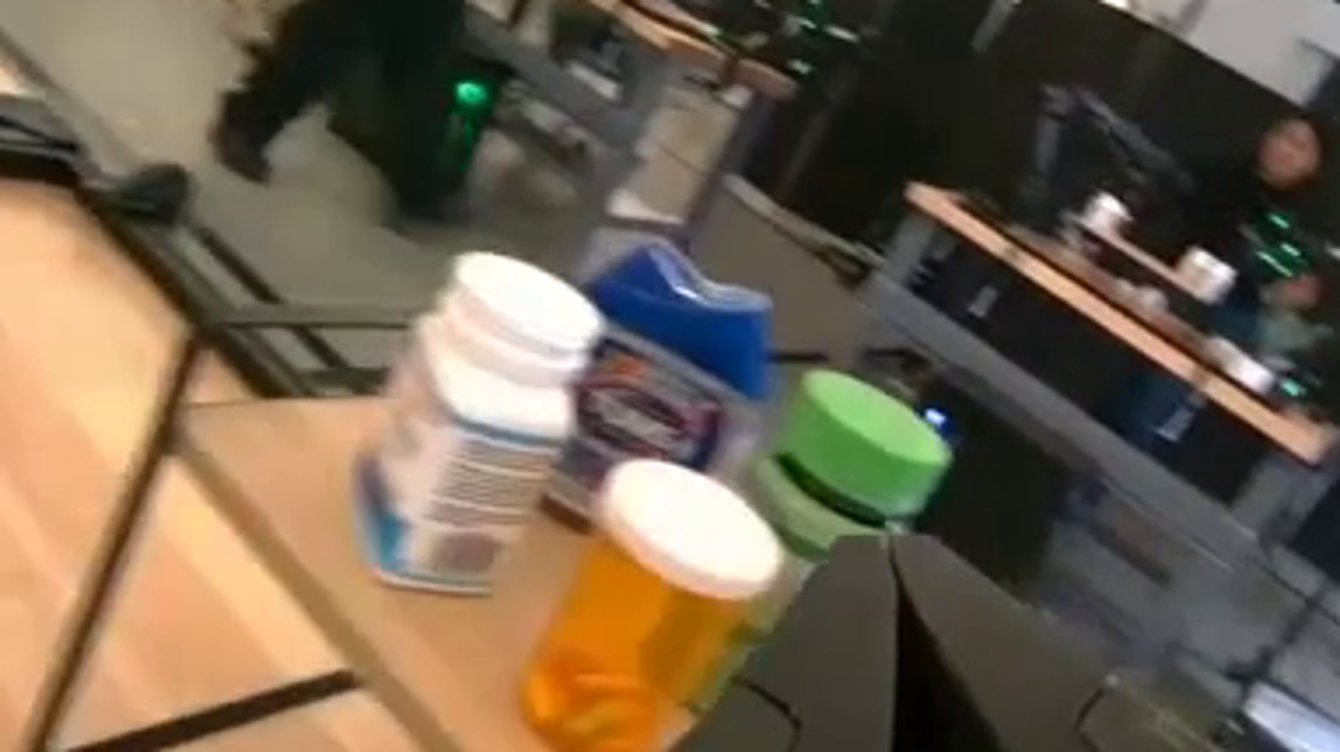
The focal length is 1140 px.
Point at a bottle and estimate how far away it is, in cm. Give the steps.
Location: (460, 459)
Edge pixels: (412, 586), (529, 268)
Apparent span = √((529 - 412)² + (586 - 268)²) = 339 px
True span ≈ 9.0 cm
Distance = focal length · true span / apparent span = 1140 · 9.0 / 339 = 30.3 cm
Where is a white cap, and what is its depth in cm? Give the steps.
Location: (676, 515)
Edge pixels: (606, 479), (771, 578)
Apparent span = √((771 - 606)² + (578 - 479)²) = 192 px
True span ≈ 4.5 cm
Distance = focal length · true span / apparent span = 1140 · 4.5 / 192 = 26.7 cm
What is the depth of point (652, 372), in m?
0.349
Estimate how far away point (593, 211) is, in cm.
366.7
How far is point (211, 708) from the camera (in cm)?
42.0
